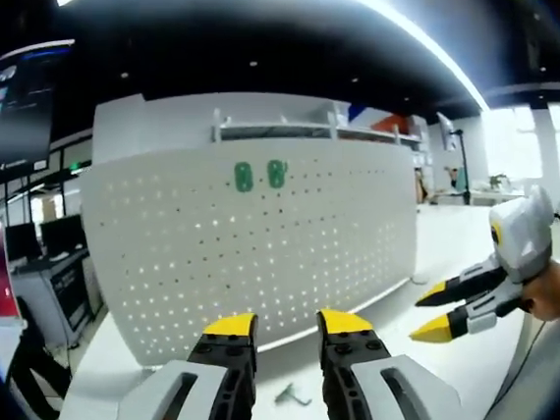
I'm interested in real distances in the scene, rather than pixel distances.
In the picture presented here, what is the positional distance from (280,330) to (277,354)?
4.9cm

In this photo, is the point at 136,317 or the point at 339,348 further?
the point at 136,317

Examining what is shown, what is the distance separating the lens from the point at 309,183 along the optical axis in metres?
0.35

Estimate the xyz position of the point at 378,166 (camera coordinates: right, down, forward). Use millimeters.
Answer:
(215, -97, 414)

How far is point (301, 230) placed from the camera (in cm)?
34.8

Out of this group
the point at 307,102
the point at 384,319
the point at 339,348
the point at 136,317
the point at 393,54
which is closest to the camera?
the point at 339,348

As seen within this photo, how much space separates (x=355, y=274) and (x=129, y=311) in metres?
0.43

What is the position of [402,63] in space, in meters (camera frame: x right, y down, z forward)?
(1.834, -2.254, 2.174)

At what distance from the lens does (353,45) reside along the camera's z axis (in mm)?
1948

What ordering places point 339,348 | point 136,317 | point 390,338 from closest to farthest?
point 339,348 < point 136,317 < point 390,338

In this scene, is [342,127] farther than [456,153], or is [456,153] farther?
[456,153]

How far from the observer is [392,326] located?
32.8 centimetres

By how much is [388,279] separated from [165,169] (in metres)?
0.53

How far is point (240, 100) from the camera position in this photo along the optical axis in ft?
8.88

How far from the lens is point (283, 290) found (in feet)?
1.12

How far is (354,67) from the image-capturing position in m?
2.40

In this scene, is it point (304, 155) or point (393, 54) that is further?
point (393, 54)

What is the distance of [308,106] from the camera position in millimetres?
3117

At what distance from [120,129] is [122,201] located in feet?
9.38

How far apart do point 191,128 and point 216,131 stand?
0.70 meters

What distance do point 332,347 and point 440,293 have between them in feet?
0.70

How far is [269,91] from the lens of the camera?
9.380 feet

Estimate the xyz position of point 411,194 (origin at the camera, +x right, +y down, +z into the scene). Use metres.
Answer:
(0.342, -0.042, 0.468)
